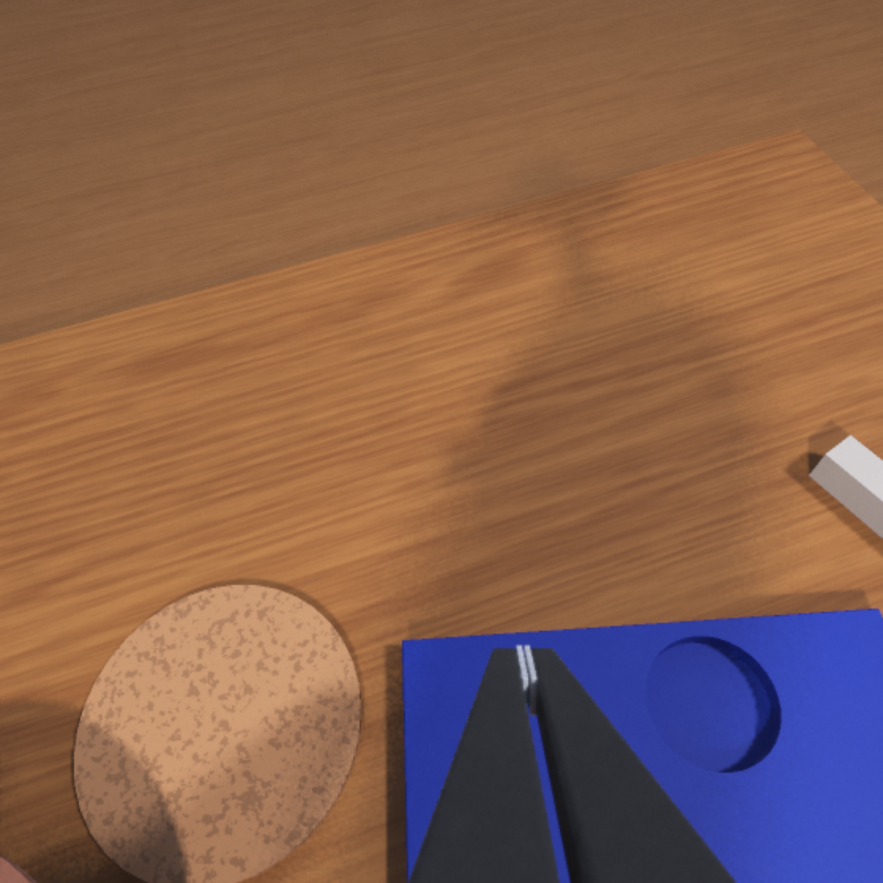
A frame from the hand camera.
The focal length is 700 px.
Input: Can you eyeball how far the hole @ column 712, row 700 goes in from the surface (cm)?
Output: 0.8 centimeters
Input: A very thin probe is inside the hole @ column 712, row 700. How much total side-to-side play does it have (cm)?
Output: 4.3 centimeters
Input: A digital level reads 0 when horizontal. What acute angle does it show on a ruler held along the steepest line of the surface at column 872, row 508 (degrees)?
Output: 90 degrees
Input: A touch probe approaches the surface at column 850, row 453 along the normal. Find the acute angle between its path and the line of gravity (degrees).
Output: 0 degrees
